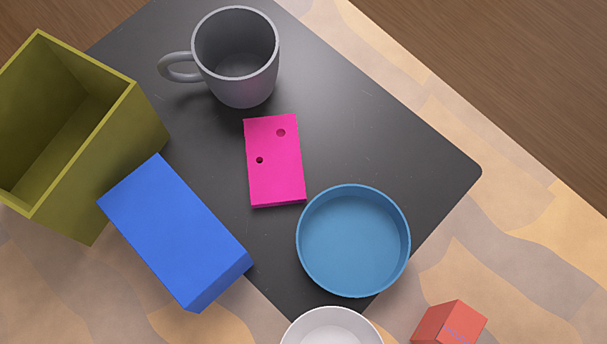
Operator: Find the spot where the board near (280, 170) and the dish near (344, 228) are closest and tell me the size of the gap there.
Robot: approx. 9 mm
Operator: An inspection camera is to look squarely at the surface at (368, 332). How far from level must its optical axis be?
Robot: approx. 33°
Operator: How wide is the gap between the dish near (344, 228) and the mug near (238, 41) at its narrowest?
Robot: approx. 121 mm
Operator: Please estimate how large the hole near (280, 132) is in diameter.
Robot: approx. 10 mm
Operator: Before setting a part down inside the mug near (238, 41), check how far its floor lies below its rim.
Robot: approx. 69 mm
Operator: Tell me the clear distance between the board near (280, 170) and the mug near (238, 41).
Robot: approx. 15 mm
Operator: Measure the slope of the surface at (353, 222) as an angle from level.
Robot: approx. 0°
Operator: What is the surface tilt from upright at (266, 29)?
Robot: approx. 2°
